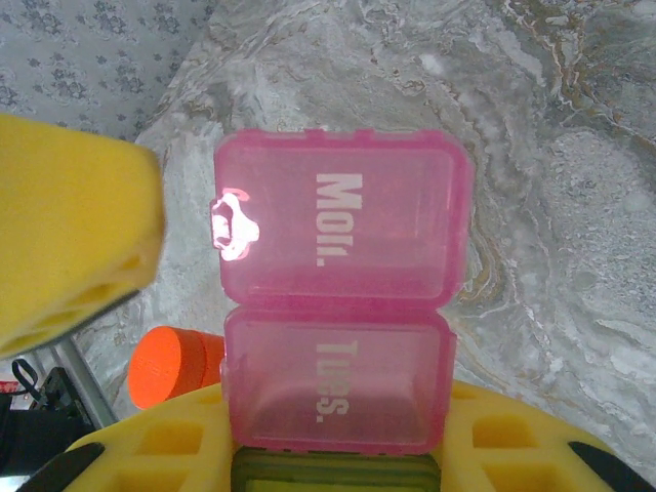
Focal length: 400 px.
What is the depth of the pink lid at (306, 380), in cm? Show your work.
Physical span ≈ 4.0 cm
Endpoints: (222, 379), (450, 384)
Span in the image = sqrt((450 - 222)^2 + (384 - 379)^2) = 228 px
Distance from the camera = focal length * physical span / span in the image = 400 * 4.0 / 228 = 7.0 cm
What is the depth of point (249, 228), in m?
0.07
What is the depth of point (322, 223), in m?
0.06
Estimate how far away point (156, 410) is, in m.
0.07
